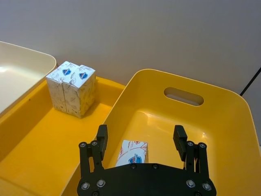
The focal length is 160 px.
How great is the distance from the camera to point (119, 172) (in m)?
0.116

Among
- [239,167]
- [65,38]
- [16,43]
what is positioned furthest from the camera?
[16,43]

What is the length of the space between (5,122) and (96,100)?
0.590 ft

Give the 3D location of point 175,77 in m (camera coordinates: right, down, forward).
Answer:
(0.085, -0.039, 0.308)

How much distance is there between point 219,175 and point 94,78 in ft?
0.978

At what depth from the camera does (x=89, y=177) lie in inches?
4.48

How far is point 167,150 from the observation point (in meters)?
0.326

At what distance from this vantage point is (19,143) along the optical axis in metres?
0.306

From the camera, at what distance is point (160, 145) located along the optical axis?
33.2cm

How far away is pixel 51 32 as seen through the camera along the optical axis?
1.133 ft

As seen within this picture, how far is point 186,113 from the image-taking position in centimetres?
35.1

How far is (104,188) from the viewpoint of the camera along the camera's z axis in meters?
0.107

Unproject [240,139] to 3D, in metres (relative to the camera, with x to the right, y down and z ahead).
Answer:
(0.175, 0.066, 0.253)

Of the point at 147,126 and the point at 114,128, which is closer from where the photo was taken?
the point at 114,128

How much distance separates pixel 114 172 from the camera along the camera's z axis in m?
0.117

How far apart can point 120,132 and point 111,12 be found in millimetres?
219

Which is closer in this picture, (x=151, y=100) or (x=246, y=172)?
(x=246, y=172)

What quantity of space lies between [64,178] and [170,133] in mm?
224

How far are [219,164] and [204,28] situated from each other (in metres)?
0.240

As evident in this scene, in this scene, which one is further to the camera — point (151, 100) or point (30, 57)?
point (30, 57)

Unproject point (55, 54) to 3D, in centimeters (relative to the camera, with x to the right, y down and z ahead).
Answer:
(-18.2, -10.5, 38.5)

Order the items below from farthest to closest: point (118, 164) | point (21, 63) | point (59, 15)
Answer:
point (21, 63) → point (59, 15) → point (118, 164)

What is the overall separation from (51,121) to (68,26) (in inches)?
7.97
